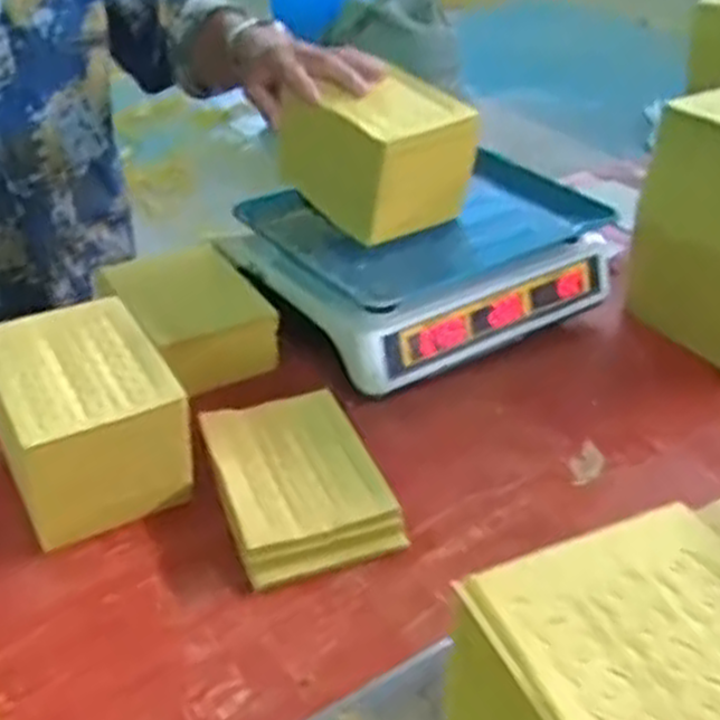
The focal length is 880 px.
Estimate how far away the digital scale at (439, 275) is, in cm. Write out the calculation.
Opposite edges: (261, 280), (614, 208)
Physical span ≈ 37.1 cm
Apparent span = √((614 - 261)² + (280 - 208)²) = 360 px
Depth = focal length · physical span / apparent span = 880 · 37.1 / 360 = 90.7 cm
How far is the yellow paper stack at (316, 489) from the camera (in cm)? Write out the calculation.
Opposite edges: (280, 399), (329, 569)
Physical span ≈ 14.0 cm
Apparent span = √((329 - 280)² + (569 - 399)²) = 177 px
Depth = focal length · physical span / apparent span = 880 · 14.0 / 177 = 69.6 cm
